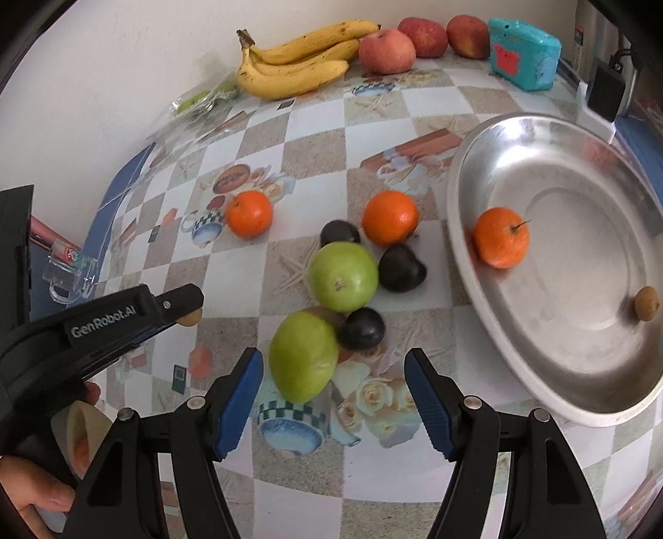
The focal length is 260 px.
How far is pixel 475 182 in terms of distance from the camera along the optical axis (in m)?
0.148

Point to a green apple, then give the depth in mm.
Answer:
(301, 356), 127 mm

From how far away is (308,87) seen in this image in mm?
277

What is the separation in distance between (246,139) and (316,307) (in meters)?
0.241

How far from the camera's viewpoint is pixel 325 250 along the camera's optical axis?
0.445 feet

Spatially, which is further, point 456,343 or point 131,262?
point 131,262

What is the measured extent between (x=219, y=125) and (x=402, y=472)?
0.473m

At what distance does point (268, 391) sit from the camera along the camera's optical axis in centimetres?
15.5

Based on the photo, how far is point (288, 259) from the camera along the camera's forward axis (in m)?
0.192

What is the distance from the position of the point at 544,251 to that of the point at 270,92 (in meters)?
0.362

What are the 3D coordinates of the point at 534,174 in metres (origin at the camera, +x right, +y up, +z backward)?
(0.164, 0.081, -0.150)

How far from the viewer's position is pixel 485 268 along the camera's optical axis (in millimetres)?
133

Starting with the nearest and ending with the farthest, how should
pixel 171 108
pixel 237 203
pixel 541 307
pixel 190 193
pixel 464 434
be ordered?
pixel 464 434 < pixel 541 307 < pixel 237 203 < pixel 190 193 < pixel 171 108

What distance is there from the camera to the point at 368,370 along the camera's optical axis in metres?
0.143

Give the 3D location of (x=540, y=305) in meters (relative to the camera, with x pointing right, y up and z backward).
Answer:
(0.131, -0.020, -0.121)

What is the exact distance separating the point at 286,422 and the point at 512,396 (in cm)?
14.2

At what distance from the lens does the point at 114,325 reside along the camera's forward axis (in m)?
0.069

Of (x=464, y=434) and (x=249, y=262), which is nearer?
(x=464, y=434)
